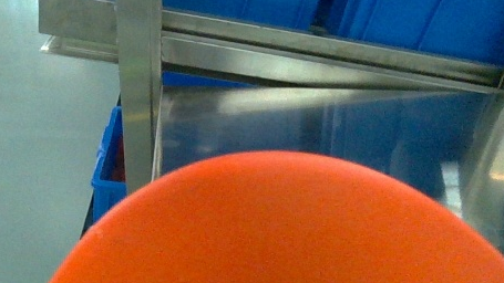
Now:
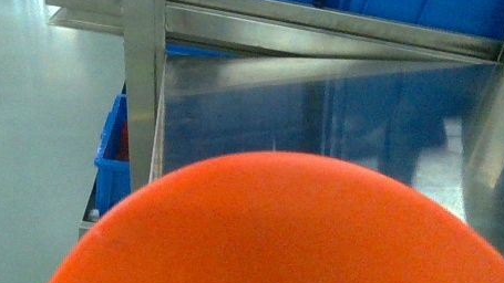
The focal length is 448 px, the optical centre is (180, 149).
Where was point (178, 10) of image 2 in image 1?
[175, 40]
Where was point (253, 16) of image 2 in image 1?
[251, 44]
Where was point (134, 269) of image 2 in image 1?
moved
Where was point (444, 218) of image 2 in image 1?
on the gripper
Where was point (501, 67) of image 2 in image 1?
[502, 96]
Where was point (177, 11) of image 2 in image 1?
[174, 41]
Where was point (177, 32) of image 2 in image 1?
[173, 62]
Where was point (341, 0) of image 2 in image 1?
[340, 25]
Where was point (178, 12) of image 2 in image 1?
[175, 42]
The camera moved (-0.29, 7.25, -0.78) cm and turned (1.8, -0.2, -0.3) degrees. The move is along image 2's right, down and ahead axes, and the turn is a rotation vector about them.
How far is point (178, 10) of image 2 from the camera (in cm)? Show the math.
In image 1: (175, 40)
Lens distortion: small
Corrected for the turn = (175, 40) rotated by (-1.8, 0.2, 0.3) degrees = (177, 55)
Shift in y = 55 - 10 = 45 px
Pixels from centre = 55 - 149 = -94 px
Depth = (focal length · move down - pixels from centre · move ahead) / shift = (448 · 7.25 - (-94) · (-0.78)) / 45 = (3248 - 73.32) / 45 = 3174.68 / 45 = 70.5 cm
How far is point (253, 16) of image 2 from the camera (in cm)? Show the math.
In image 1: (251, 44)
Lens distortion: small
Corrected for the turn = (251, 44) rotated by (-1.8, 0.2, 0.3) degrees = (253, 59)
Shift in y = 59 - 16 = 43 px
Pixels from centre = 59 - 149 = -90 px
Depth = (focal length · move down - pixels from centre · move ahead) / shift = (448 · 7.25 - (-90) · (-0.78)) / 43 = (3248 - 70.2) / 43 = 3177.8 / 43 = 73.9 cm
